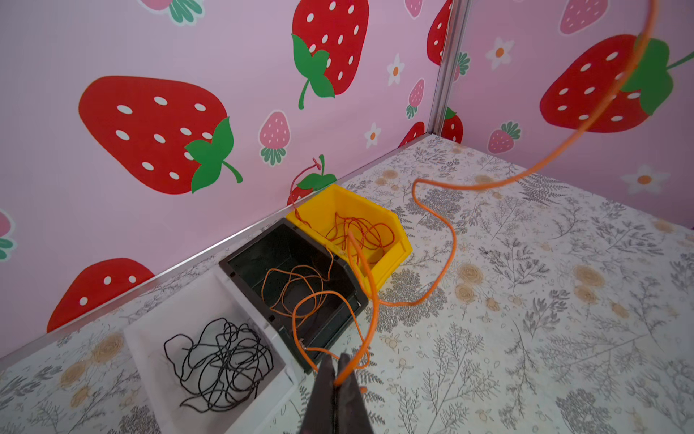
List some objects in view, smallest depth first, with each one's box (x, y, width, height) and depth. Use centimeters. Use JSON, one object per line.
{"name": "black cable", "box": [164, 318, 110, 95], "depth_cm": 32.6}
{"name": "white plastic bin", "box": [124, 266, 181, 168], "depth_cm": 34.4}
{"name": "black plastic bin", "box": [219, 218, 149, 154], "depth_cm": 42.0}
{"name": "yellow plastic bin", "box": [286, 184, 126, 114], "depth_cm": 45.4}

